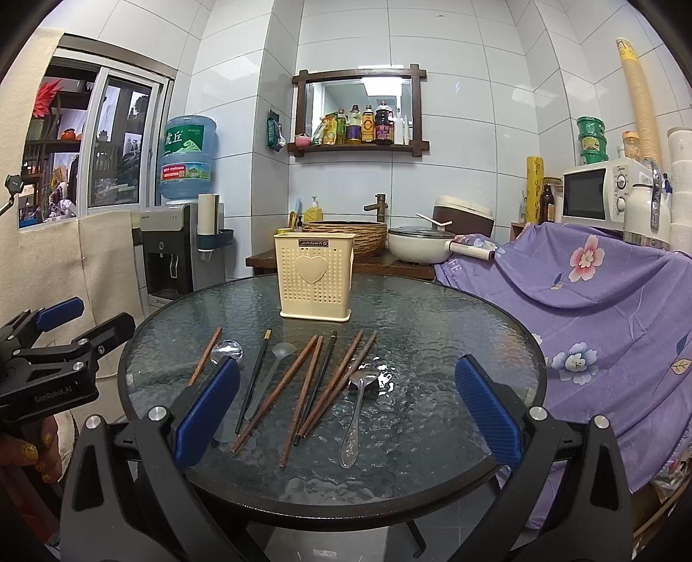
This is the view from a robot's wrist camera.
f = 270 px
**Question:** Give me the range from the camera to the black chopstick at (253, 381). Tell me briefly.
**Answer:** Its depth is about 29.7 centimetres.

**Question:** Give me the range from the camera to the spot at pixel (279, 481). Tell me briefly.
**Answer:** Its depth is about 16.5 centimetres.

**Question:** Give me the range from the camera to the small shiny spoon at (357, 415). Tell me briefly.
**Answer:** Its depth is about 25.0 centimetres.

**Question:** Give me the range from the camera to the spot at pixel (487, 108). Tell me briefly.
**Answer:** Its depth is about 112.2 centimetres.

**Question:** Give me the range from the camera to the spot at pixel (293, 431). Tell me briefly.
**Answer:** Its depth is about 22.0 centimetres.

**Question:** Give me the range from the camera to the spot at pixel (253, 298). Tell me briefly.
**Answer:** Its depth is about 61.1 centimetres.

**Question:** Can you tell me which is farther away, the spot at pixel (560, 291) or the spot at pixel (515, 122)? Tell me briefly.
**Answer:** The spot at pixel (515, 122) is deeper.

